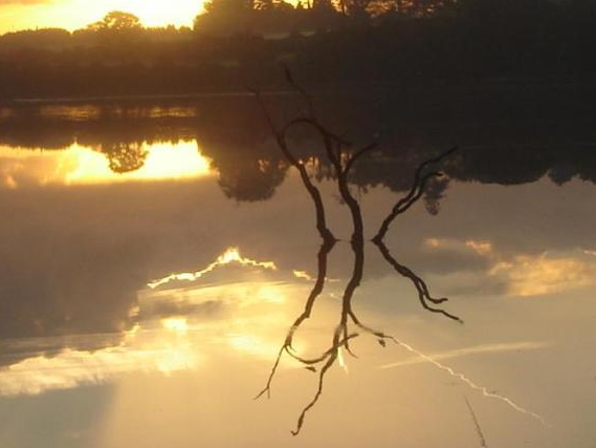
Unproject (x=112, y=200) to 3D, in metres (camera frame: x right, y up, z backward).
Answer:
(-3.80, 0.47, -26.32)

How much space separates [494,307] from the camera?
579 inches

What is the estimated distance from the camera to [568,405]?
10778 mm

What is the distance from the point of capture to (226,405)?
10.8m

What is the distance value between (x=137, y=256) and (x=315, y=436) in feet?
31.8

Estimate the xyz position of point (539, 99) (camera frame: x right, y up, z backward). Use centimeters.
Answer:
(1280, 663, -6899)

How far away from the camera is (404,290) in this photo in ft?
50.7

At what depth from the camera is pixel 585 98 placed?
224ft

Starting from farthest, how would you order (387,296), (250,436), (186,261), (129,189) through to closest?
1. (129,189)
2. (186,261)
3. (387,296)
4. (250,436)

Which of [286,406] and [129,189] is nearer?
[286,406]

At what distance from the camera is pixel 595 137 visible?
39.4 metres

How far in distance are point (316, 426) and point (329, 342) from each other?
3.09 m

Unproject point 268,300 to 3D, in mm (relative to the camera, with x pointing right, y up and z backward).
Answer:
(-348, -894, -15204)

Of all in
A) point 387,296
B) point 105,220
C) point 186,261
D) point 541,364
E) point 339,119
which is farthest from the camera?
point 339,119

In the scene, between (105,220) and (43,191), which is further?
(43,191)

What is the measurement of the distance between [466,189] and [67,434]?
17.7 m

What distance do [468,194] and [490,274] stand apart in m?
9.02

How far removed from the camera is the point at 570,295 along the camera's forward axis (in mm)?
15536

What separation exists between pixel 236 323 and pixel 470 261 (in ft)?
16.5

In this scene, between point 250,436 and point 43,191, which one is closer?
point 250,436

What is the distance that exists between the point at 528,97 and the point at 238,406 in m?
63.1

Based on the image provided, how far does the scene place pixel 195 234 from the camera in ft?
69.9

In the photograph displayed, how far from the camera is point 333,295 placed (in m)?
15.5
